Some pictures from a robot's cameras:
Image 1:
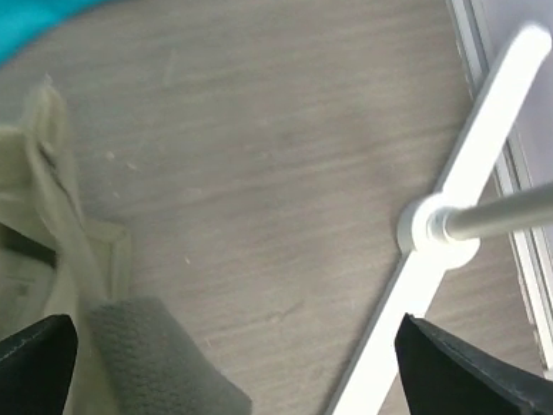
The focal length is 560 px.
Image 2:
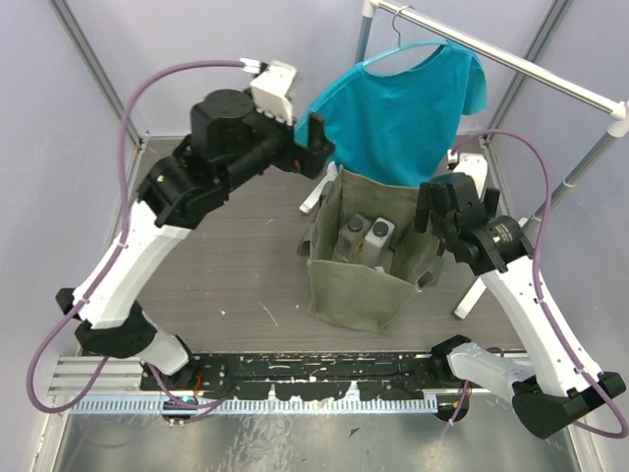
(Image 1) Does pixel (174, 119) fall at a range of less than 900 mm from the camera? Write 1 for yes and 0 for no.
1
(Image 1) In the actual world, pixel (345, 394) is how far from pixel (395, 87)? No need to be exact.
Just about 243 mm.
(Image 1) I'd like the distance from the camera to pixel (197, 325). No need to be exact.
The depth is 403 mm.
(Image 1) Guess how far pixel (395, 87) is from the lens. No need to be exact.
Somewhere near 464 mm.
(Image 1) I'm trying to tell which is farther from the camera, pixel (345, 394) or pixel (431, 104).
pixel (431, 104)
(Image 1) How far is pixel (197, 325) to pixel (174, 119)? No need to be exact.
I'd say 156 mm.
